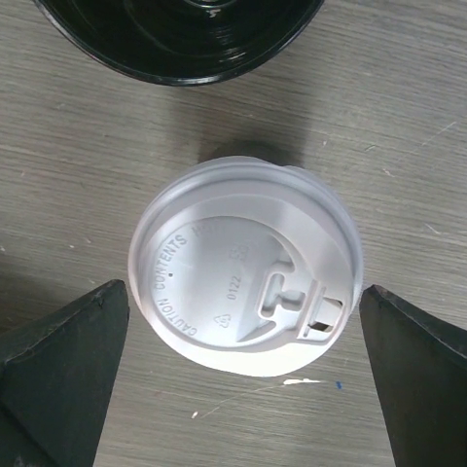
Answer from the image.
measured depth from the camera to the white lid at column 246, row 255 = 14.5 cm
